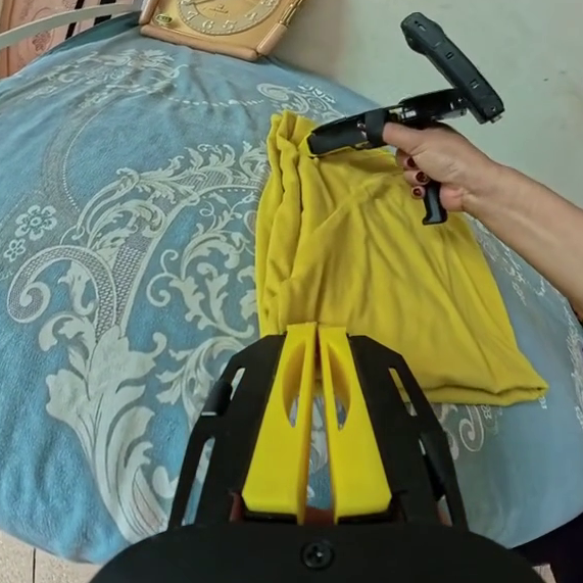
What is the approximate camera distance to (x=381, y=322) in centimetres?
22.0

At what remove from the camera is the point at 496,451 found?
0.213 metres

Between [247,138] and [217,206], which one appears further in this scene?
[247,138]

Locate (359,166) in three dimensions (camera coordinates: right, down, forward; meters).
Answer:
(0.093, -0.179, 0.386)

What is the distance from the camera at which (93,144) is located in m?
0.262

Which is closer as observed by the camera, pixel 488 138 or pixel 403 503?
pixel 403 503

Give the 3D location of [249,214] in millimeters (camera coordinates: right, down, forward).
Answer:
(-40, -73, 272)

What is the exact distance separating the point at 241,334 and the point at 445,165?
0.240m

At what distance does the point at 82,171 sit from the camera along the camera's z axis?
23.5 cm

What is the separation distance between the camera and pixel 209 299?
204 mm

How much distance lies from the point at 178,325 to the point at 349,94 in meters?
0.826

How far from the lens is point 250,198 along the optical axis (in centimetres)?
28.7

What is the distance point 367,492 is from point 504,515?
10.93 inches

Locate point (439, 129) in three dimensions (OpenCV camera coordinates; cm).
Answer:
(14.0, -16.6, 23.9)

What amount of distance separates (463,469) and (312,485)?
0.490 feet

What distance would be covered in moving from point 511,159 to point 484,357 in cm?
96.3

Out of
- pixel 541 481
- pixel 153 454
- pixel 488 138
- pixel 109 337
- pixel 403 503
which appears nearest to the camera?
pixel 403 503

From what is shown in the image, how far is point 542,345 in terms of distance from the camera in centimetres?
38.7

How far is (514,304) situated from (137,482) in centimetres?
56.3

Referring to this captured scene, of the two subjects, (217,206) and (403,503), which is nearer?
(403,503)

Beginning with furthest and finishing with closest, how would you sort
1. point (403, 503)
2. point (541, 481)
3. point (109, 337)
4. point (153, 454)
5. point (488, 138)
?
point (488, 138), point (541, 481), point (109, 337), point (153, 454), point (403, 503)

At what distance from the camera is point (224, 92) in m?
0.437

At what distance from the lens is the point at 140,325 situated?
0.566 ft
